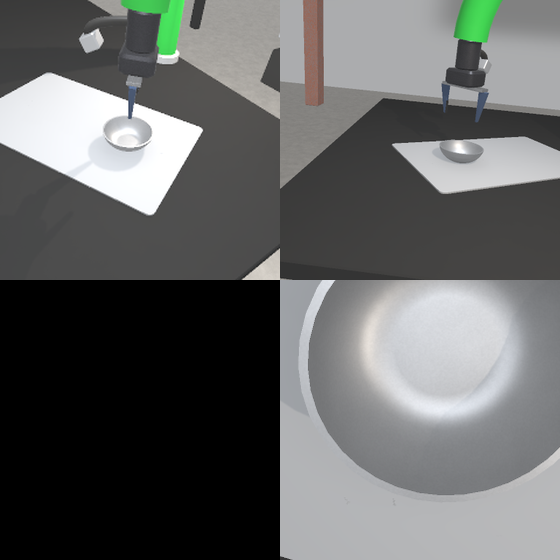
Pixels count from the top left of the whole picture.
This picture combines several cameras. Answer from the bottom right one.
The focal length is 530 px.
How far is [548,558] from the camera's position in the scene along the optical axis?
0.792ft

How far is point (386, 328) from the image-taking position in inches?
7.49

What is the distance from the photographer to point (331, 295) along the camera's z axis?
164mm

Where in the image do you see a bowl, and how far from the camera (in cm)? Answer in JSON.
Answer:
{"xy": [455, 352], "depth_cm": 19.5}

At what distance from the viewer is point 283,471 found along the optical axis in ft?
0.713
